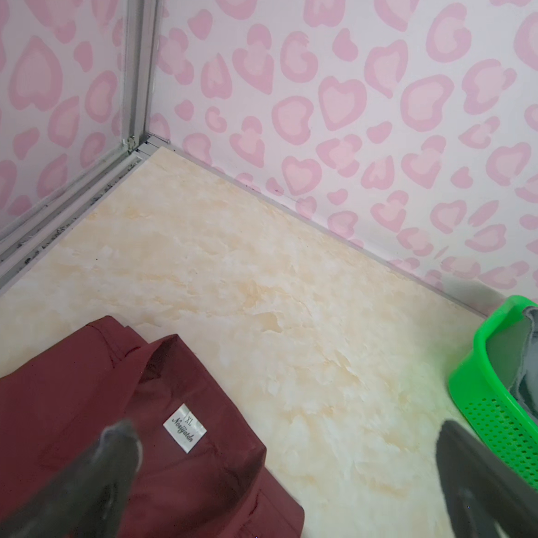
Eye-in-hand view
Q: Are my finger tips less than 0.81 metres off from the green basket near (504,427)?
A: yep
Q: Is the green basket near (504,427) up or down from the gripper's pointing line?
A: down
